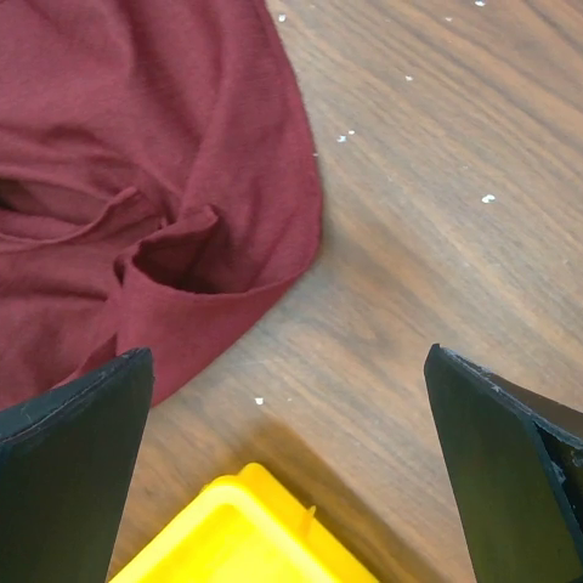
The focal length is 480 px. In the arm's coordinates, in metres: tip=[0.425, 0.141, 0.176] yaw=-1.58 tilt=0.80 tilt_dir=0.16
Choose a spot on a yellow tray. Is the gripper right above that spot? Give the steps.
Yellow tray: pixel (271, 528)
Spot straight below the gripper: (334, 303)
Error right in the picture ≈ -0.029 m
Error up in the picture ≈ -0.123 m
Picture right, in the arm's axes = (cos(yaw), sin(yaw)) = (cos(-1.58), sin(-1.58)) = (-0.009, -1.000)
Picture up, in the arm's axes = (-sin(yaw), cos(yaw)) = (1.000, -0.009)
Move = error right × picture right + error up × picture up = -0.029 × (-0.009, -1.000) + (-0.123) × (1.000, -0.009) = (-0.123, 0.030) m
Target = tip + move = (0.425, 0.141) + (-0.123, 0.030) = (0.302, 0.171) m
Distance to move = √((-0.123)² + 0.030²) = 0.127 m
Lined up (within 0.02 m)? 0.127 ≥ 0.02, so no
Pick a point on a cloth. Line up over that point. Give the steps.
Cloth: pixel (108, 188)
Spot straight below the gripper: (334, 303)
Error right in the picture ≈ -0.151 m
Error up in the picture ≈ 0.076 m
Picture right, in the arm's axes = (cos(yaw), sin(yaw)) = (cos(-1.58), sin(-1.58)) = (-0.009, -1.000)
Picture up, in the arm's axes = (-sin(yaw), cos(yaw)) = (1.000, -0.009)
Move = error right × picture right + error up × picture up = -0.151 × (-0.009, -1.000) + 0.076 × (1.000, -0.009) = (0.077, 0.150) m
Target = tip + move = (0.425, 0.141) + (0.077, 0.150) = (0.502, 0.291) m
Distance to move = √(0.077² + 0.150²) = 0.169 m
Already lined up (within 0.02 m)? 0.169 ≥ 0.02, so no
